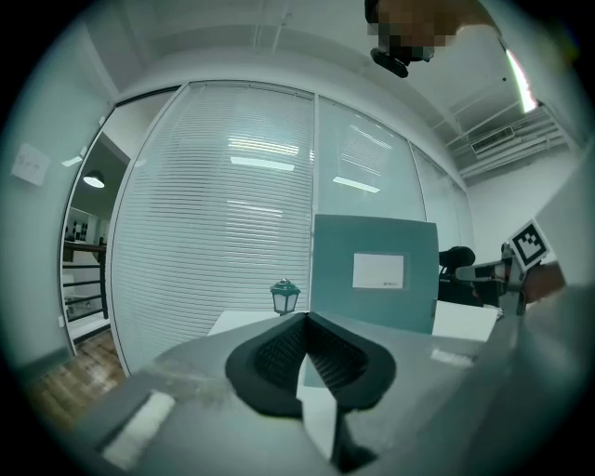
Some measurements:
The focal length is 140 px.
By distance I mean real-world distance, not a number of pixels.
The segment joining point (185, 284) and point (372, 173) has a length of 124 centimetres.
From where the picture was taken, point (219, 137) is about 61 centimetres away.
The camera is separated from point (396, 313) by 19 centimetres.
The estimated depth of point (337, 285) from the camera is 21 centimetres.
